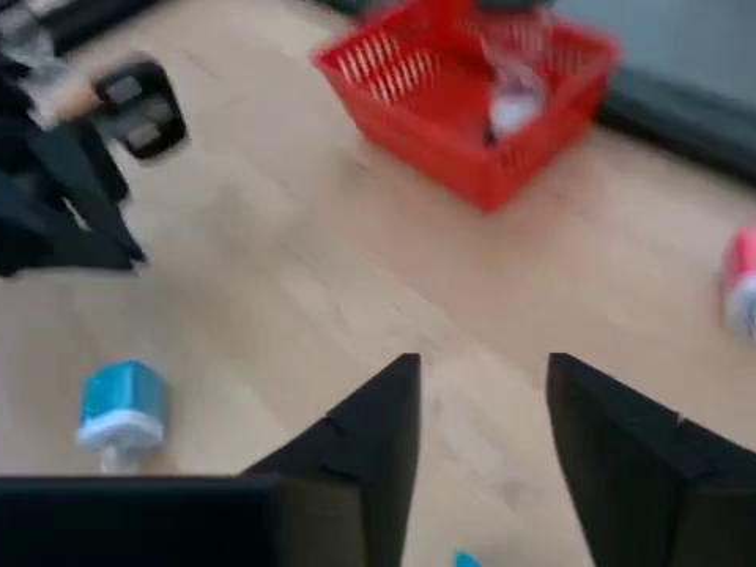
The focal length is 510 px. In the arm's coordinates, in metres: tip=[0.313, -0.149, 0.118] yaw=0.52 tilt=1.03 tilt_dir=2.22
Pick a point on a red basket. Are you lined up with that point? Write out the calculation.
Red basket: at (408, 71)
Spot straight below the gripper: (522, 513)
Gap right in the image ≈ -0.048 m
Gap up in the image ≈ 0.286 m
Image right, in the arm's axes = (cos(yaw), sin(yaw)) = (cos(0.52), sin(0.52)) = (0.868, 0.497)
Image up, in the arm's axes = (-sin(yaw), cos(yaw)) = (-0.497, 0.868)
Move = gap right × image right + gap up × image up = -0.048 × (0.868, 0.497) + 0.286 × (-0.497, 0.868) = (-0.184, 0.224) m
Goal = tip + move = (0.313, -0.149) + (-0.184, 0.224) = (0.129, 0.075) m
Distance to move = √((-0.184)² + 0.224²) = 0.290 m
Lined up (within 0.02 m)? 0.290 ≥ 0.02, so no
